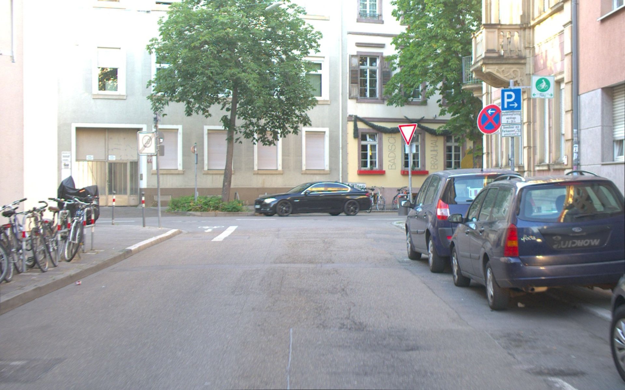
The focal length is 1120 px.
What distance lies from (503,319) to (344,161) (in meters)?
43.8

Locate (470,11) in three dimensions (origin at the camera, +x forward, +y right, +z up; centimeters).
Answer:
(5061, 728, 810)

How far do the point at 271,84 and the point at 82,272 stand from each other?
29.1 metres

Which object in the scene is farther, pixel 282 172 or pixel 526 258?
pixel 282 172

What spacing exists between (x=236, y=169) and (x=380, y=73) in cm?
1259

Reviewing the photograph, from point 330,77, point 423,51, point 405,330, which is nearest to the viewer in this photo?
point 405,330

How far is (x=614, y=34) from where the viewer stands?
68.4 ft

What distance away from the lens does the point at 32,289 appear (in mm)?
14340

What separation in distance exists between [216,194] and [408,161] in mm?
10379

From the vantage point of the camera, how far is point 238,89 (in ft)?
176

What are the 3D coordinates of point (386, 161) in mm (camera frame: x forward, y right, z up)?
(56766, 3879, 1486)

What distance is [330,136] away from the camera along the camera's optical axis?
5562 centimetres

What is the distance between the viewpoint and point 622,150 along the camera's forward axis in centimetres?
2112

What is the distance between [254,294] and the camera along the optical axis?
1447 centimetres

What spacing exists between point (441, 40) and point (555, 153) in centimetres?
2244

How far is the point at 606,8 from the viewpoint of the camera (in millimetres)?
21466

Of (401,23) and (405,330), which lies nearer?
(405,330)

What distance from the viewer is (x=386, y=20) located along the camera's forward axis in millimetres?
56565

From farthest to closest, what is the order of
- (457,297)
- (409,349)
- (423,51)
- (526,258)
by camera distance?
(423,51) > (457,297) > (526,258) > (409,349)

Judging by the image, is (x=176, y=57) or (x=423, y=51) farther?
(x=423, y=51)

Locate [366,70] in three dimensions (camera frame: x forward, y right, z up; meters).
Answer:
(56.09, 2.80, 6.03)

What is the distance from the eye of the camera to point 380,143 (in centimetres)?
5672

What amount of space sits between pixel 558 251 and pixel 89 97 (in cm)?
4125
